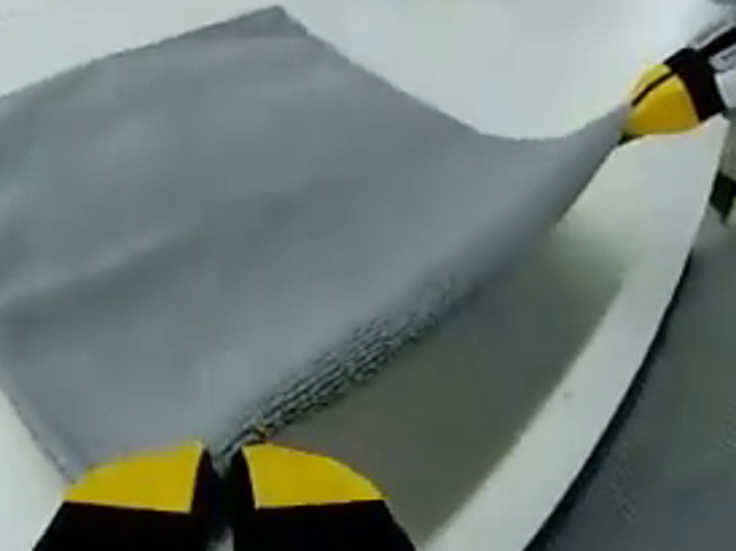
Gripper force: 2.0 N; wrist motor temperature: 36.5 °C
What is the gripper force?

The gripper force is 2.0 N.

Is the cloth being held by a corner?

Yes, it is.

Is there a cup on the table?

No, there's no cup.

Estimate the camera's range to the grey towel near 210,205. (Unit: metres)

0.279 metres.

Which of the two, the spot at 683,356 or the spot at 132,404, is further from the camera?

The spot at 683,356.

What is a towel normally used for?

Drying or wiping things.

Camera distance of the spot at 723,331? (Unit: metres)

0.341 metres.

